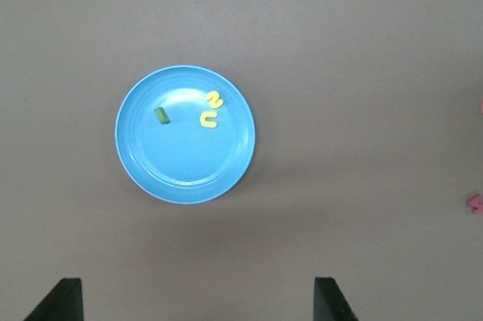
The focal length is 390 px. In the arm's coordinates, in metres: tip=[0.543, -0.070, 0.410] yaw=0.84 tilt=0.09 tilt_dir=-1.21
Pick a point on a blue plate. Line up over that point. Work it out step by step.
Blue plate: at (186, 161)
Where the gripper would land: (228, 135)
Offset right in the image ≈ -0.062 m
Offset up in the image ≈ -0.038 m
Image right, in the arm's axes = (cos(yaw), sin(yaw)) = (cos(0.84), sin(0.84)) = (0.667, 0.745)
Image up, in the arm's axes = (-sin(yaw), cos(yaw)) = (-0.745, 0.667)
Move = offset right × image right + offset up × image up = -0.062 × (0.667, 0.745) + (-0.038) × (-0.745, 0.667) = (-0.013, -0.072) m
Goal = tip + move = (0.543, -0.070) + (-0.013, -0.072) = (0.530, -0.142) m
Length of the move = √((-0.013)² + (-0.072)²) = 0.073 m
Lined up before the move (within 0.02 m)? 0.073 ≥ 0.02, so no
